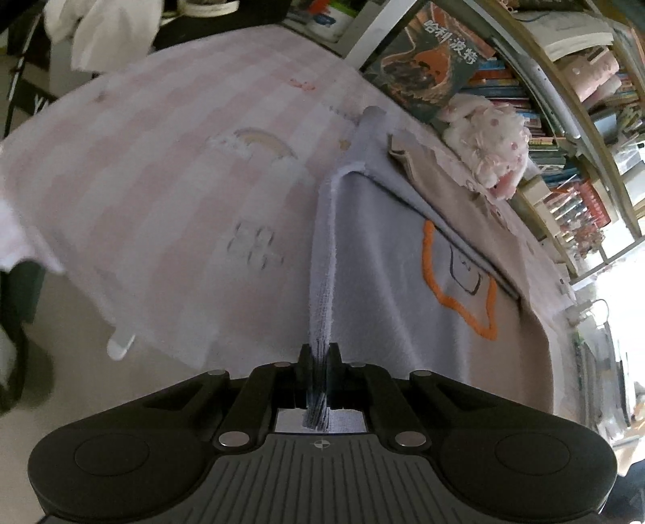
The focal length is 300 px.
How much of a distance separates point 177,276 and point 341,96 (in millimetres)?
376

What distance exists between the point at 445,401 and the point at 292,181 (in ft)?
0.725

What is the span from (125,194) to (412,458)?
0.210 meters

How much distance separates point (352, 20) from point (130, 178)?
61.3 centimetres

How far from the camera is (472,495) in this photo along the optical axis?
0.039 metres

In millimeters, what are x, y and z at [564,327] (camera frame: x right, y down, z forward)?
(571, 115, 537)

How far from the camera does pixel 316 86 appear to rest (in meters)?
0.370

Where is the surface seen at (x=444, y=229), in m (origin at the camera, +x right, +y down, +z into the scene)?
(0.136, -0.056, 0.317)

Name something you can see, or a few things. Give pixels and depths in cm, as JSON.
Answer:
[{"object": "garment", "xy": [387, 258], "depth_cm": 24.6}, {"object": "pink patterned tablecloth", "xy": [161, 181], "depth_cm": 18.3}]

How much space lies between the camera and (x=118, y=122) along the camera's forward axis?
0.593 ft

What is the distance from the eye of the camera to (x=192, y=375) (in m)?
0.145

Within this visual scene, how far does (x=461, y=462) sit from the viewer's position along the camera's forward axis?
0.048 m

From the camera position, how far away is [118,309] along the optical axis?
137 mm

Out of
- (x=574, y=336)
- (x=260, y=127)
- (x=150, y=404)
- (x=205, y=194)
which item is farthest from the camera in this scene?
(x=574, y=336)

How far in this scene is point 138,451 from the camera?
0.158 feet

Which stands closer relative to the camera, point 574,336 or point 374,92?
point 374,92

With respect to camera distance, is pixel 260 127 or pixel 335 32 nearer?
pixel 260 127

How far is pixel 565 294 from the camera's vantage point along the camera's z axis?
2.076ft
